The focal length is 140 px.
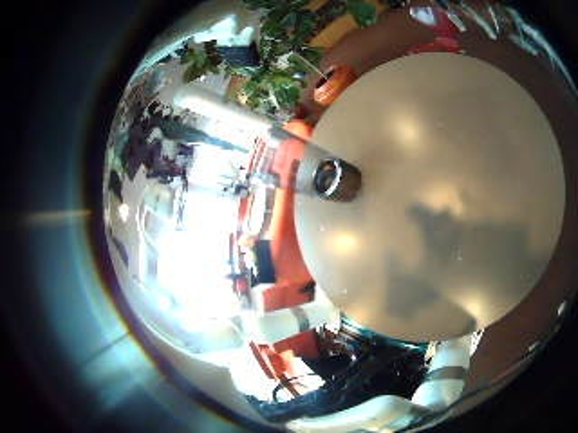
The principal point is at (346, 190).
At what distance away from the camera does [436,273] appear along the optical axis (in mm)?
202

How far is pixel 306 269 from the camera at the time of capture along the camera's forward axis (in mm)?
1110

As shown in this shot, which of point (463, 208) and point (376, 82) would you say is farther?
point (376, 82)

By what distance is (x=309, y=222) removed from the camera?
48.3 centimetres

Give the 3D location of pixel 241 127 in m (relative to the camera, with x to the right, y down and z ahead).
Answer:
(-2.098, -1.258, 2.071)

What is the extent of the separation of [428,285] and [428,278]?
1.5 cm

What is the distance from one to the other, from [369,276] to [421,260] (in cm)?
13.1

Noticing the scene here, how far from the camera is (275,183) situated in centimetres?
23.8

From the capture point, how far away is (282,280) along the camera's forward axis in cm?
96.4

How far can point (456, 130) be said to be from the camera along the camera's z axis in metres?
0.231

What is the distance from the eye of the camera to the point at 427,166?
10.49 inches

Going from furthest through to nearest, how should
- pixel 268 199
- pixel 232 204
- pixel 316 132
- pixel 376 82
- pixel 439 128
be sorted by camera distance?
1. pixel 232 204
2. pixel 268 199
3. pixel 316 132
4. pixel 376 82
5. pixel 439 128

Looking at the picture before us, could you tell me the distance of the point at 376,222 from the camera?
314mm

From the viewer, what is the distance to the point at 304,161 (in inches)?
10.04

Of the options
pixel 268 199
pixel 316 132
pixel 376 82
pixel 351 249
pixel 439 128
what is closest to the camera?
pixel 439 128

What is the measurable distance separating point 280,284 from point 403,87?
59.37 inches

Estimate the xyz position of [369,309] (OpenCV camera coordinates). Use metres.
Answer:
(0.054, 0.289, 0.259)

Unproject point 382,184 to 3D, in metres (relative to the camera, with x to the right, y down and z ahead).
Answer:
(0.086, -0.015, 0.330)

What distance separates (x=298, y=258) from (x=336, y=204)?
2.957 ft

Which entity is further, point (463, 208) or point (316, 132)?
point (316, 132)

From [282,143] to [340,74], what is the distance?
1.679m

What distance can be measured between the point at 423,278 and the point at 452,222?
12.3 cm

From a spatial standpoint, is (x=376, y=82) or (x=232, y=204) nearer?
(x=376, y=82)
